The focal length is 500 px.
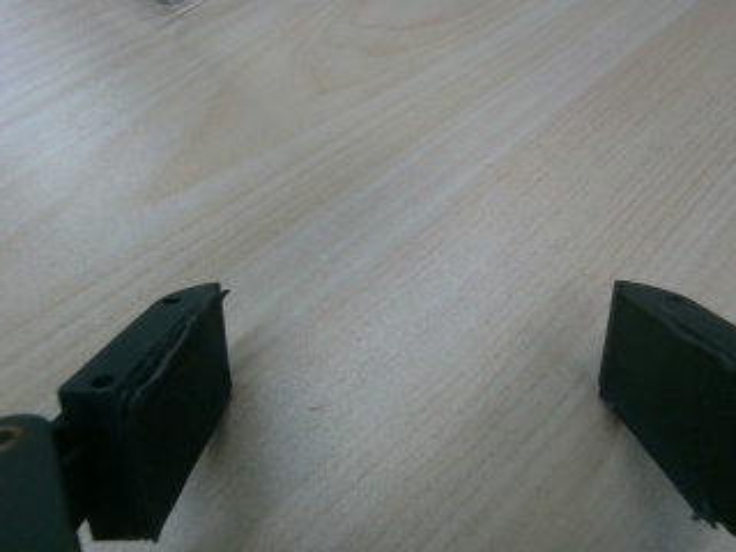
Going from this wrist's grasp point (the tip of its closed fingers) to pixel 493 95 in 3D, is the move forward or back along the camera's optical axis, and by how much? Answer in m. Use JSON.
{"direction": "forward", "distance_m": 0.036}

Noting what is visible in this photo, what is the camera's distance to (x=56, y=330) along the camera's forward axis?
0.114 meters

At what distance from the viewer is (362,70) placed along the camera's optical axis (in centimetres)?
15.5

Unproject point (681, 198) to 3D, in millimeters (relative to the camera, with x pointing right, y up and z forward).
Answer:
(83, 20, 130)

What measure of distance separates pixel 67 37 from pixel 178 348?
0.145 metres

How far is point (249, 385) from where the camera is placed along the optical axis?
0.107 m

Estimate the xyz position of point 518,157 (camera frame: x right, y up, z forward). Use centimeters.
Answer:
(4.2, 3.3, 13.8)

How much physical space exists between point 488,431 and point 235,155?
0.097 m

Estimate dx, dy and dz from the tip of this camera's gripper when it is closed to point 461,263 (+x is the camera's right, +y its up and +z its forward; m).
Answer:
(0.011, 0.011, 0.008)

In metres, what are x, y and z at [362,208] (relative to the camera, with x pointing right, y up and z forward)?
(-0.001, 0.018, 0.130)

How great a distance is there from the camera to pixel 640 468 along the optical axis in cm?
9.8

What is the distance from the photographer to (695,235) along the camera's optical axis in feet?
0.408

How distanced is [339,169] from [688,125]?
0.338ft

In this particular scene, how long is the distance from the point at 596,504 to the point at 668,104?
118mm

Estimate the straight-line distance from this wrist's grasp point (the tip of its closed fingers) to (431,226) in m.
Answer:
0.025

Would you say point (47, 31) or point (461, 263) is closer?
point (461, 263)

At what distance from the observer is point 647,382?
7.6cm

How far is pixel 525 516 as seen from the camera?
0.310 ft

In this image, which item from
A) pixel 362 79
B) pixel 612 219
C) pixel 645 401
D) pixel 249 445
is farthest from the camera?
pixel 362 79

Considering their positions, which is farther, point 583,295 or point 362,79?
point 362,79

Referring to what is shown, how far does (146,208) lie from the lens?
0.427ft

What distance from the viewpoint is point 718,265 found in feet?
0.394

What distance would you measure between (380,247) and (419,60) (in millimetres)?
70

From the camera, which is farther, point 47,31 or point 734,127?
point 47,31

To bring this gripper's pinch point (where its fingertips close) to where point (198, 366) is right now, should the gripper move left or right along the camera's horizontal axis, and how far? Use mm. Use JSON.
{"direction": "left", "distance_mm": 39}

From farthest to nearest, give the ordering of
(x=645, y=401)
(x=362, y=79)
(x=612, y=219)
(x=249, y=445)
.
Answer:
(x=362, y=79) > (x=612, y=219) > (x=249, y=445) > (x=645, y=401)
